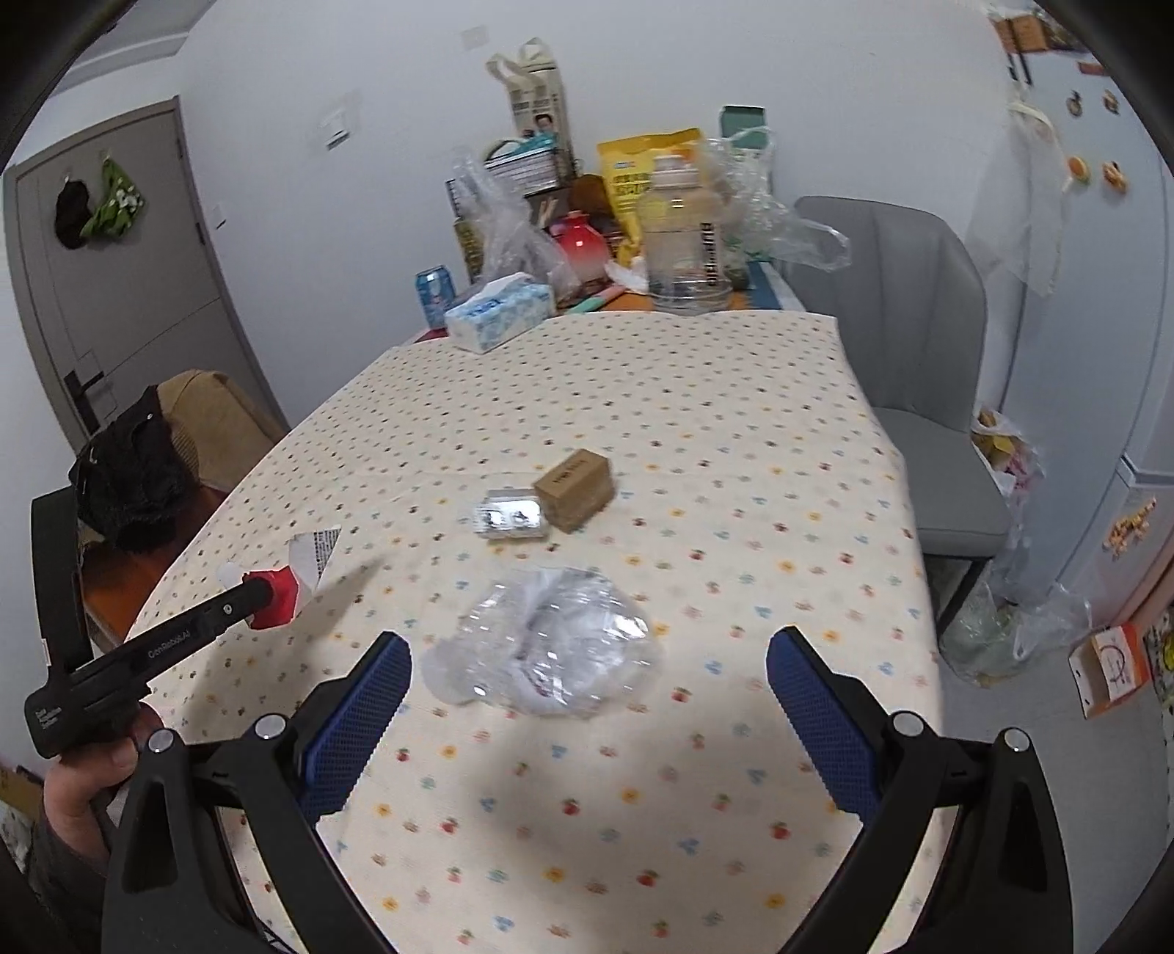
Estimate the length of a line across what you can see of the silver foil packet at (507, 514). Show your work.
True span: about 4.5 cm
Opposite edges: (473, 515), (543, 513)
Span in pixels = sqrt((543 - 473)^2 + (515 - 513)^2) = 70 px
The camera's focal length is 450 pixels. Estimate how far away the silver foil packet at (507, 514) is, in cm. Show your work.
Depth = focal length * true span / span in pixels = 450 * 4.5 / 70 = 28.9 cm
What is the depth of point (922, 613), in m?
0.194
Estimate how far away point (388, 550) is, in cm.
31.1
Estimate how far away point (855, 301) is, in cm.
75.3
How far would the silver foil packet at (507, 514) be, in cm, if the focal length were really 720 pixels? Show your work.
Depth = focal length * true span / span in pixels = 720 * 4.5 / 70 = 46.3 cm
